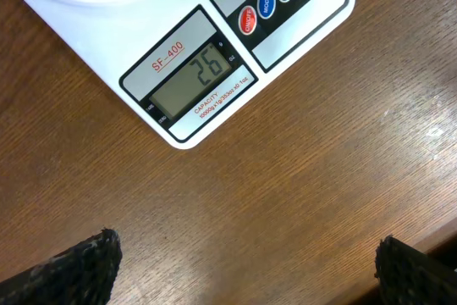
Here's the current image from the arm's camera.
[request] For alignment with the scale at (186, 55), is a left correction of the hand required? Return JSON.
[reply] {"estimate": true}
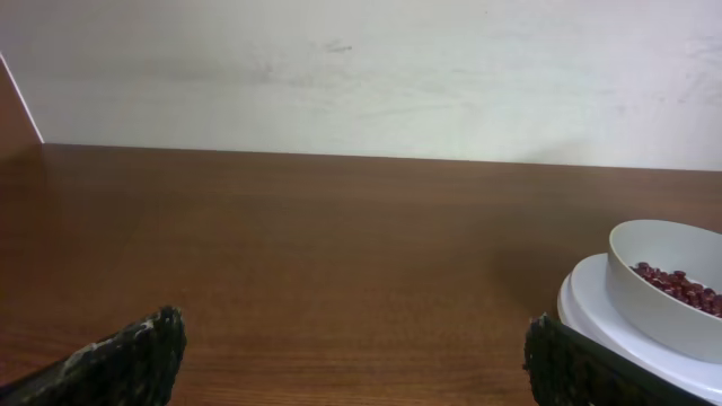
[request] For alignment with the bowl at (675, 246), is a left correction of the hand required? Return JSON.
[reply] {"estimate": false}
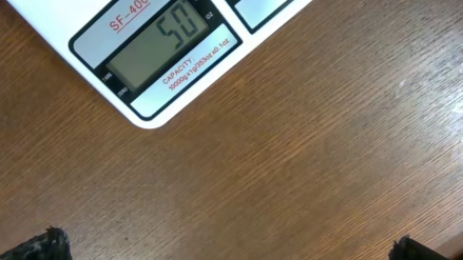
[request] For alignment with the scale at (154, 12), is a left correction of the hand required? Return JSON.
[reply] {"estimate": true}
